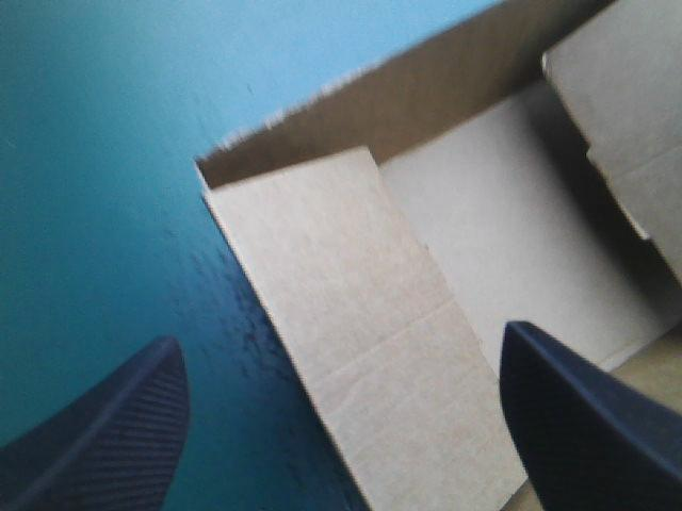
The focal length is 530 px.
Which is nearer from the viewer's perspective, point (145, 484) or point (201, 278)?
point (145, 484)

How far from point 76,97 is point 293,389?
23.4 centimetres

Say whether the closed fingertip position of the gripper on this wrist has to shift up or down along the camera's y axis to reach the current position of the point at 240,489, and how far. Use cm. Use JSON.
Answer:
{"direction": "down", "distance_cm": 11.7}

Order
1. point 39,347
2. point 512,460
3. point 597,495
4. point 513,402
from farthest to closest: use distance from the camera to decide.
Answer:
point 39,347
point 512,460
point 513,402
point 597,495

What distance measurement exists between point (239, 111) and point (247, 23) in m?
0.06

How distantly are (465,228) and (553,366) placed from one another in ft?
0.81

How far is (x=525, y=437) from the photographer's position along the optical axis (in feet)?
0.35

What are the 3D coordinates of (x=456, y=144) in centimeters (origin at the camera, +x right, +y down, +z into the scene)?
(7.9, -5.6, 34.7)

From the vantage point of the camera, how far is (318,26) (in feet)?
1.21

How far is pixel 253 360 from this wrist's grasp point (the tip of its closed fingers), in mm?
209

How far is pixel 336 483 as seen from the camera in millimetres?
305

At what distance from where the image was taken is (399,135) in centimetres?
31.1

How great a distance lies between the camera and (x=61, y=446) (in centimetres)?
7.6

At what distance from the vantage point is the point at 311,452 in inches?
12.12

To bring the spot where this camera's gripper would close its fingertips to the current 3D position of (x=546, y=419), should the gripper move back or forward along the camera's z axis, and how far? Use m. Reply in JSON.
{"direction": "back", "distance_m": 0.022}

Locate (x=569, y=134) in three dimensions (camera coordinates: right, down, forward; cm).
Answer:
(15.5, -6.3, 35.3)

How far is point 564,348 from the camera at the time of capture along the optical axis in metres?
0.10

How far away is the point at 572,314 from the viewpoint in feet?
1.07

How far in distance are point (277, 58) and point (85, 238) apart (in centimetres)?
17.2

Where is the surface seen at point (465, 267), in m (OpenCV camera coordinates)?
(0.081, 0.024, 0.330)

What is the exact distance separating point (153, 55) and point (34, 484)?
0.34 meters

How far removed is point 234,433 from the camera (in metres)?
0.31

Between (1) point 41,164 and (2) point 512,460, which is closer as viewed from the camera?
(2) point 512,460

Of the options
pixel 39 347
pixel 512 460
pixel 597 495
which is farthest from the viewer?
pixel 39 347

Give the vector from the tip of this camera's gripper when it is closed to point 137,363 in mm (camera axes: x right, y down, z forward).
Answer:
(-40, -6, -19)

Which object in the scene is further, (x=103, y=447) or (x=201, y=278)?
(x=201, y=278)

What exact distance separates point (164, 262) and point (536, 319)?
0.23 m
